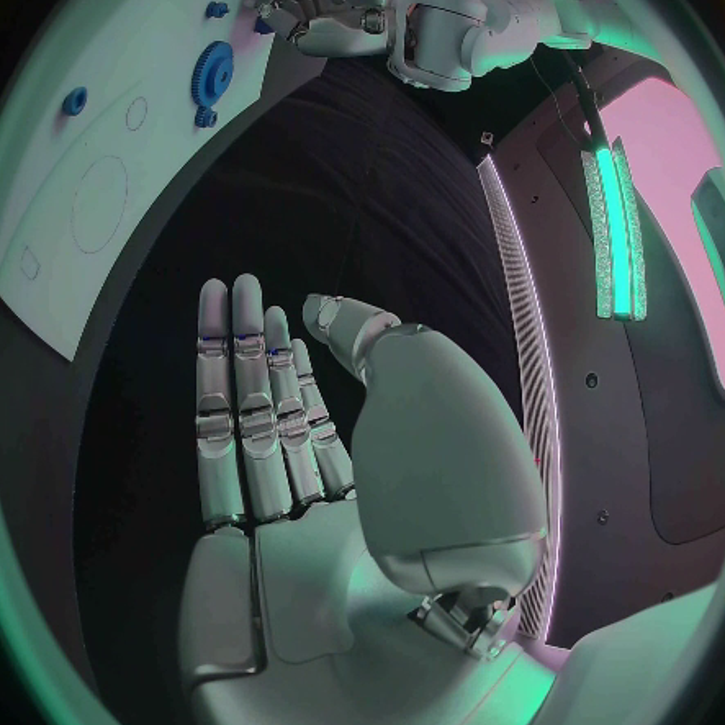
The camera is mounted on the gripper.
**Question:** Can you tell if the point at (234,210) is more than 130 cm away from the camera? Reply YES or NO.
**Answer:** NO

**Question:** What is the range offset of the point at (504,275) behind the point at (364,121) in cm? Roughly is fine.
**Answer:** around 33 cm

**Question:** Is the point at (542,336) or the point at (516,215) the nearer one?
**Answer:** the point at (542,336)

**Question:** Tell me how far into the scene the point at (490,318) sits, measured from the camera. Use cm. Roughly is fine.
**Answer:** around 109 cm

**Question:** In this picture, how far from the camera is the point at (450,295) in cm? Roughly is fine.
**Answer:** around 95 cm

